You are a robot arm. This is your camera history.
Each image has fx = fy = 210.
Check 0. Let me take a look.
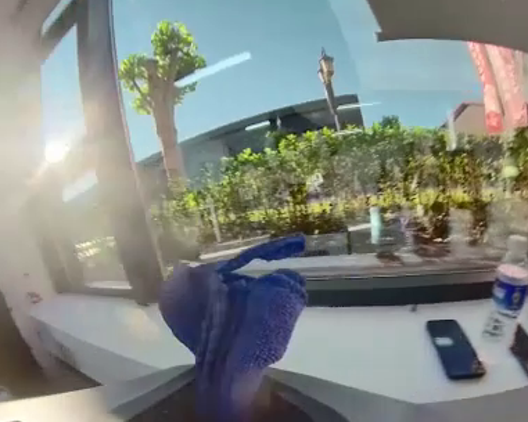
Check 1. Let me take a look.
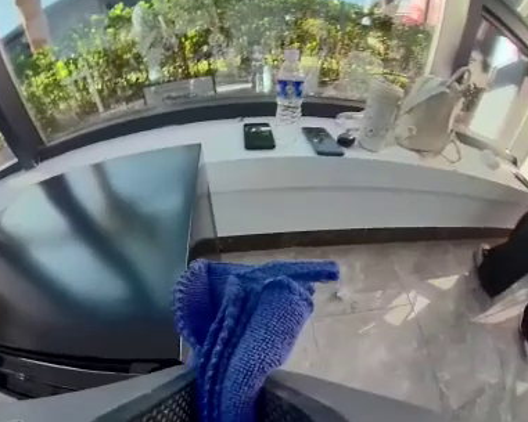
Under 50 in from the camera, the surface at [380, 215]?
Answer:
yes
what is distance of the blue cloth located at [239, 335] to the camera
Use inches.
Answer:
3.1 in
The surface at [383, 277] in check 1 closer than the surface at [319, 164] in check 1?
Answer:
no
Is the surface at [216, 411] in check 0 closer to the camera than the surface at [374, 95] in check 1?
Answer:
yes
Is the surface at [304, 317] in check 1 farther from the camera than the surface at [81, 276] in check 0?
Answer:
no
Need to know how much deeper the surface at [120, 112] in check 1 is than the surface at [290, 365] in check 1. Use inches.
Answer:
6.6 in
